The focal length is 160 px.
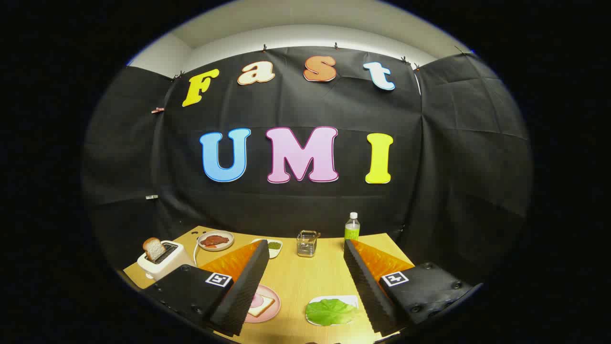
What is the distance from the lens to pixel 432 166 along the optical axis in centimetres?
77.3

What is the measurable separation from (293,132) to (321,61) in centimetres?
57.9

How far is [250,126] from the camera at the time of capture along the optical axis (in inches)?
29.54

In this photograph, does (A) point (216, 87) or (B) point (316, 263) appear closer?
(B) point (316, 263)

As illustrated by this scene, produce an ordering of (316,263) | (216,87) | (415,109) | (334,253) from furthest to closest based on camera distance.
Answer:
(415,109)
(216,87)
(334,253)
(316,263)

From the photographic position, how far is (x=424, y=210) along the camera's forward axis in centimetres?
80.2

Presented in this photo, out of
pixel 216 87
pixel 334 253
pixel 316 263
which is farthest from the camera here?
pixel 216 87

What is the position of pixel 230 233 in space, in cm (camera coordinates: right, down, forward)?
(-43.4, 34.2, 72.3)

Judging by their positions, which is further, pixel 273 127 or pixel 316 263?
pixel 273 127

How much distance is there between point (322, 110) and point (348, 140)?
22.9cm

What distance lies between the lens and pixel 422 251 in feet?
2.489

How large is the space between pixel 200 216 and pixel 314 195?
0.785 m

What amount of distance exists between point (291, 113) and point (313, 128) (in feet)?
0.501

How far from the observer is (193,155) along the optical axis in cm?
76.3

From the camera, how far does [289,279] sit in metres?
0.426

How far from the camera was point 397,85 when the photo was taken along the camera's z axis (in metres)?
0.747

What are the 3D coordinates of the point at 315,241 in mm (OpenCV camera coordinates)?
(20, 292, 585)

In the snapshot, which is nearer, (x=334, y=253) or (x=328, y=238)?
(x=334, y=253)

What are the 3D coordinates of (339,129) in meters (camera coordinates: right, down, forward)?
(0.150, -0.290, 0.770)

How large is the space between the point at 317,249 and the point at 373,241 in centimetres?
28.4

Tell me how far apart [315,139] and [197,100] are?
86.6 centimetres

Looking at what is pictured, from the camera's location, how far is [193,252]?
0.502 metres

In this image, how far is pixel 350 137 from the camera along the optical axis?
77.8 centimetres
